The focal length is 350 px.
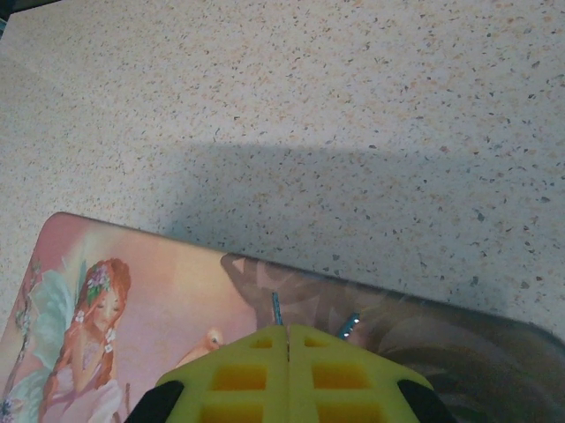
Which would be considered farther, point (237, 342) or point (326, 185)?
point (326, 185)

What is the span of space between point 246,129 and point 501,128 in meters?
0.162

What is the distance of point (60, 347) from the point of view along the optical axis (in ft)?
0.534

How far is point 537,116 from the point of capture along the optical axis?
17.2cm

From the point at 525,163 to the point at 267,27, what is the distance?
20.8 cm

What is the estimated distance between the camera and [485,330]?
104mm

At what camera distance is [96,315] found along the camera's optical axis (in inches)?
6.22

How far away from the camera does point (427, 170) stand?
7.48 inches

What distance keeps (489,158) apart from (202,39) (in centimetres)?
25.4

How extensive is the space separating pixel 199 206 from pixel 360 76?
0.146 meters

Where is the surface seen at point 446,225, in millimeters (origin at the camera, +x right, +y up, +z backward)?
(85, -5, -179)

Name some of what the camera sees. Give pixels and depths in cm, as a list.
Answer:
- key [275,308]: 12.9 cm

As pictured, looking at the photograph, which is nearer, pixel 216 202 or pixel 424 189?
pixel 424 189

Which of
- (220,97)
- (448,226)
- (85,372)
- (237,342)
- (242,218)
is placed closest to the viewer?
(237,342)

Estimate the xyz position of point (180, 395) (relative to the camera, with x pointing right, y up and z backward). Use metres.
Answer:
(-0.018, -0.032, -0.060)

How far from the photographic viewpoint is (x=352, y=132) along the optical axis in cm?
21.6

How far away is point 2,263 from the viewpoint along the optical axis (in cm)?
36.9

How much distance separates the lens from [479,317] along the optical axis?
10.6 cm
